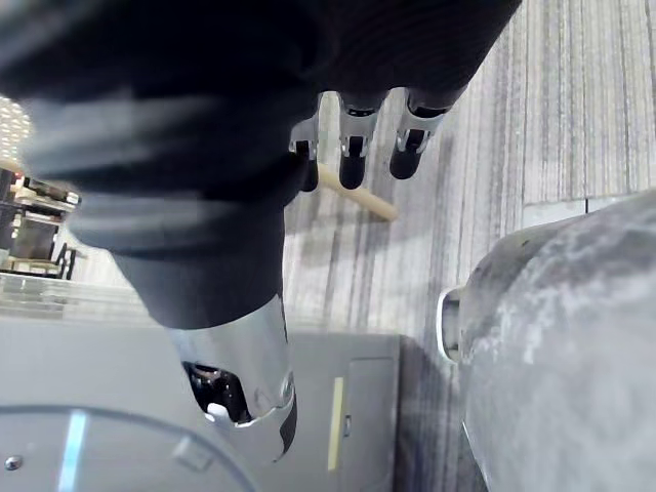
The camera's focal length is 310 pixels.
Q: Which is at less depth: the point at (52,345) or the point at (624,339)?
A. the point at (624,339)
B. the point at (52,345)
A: A
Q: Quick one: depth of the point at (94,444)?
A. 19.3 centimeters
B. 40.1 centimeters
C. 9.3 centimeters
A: A
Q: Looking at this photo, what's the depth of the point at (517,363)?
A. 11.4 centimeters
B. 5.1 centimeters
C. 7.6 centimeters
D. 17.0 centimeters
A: A
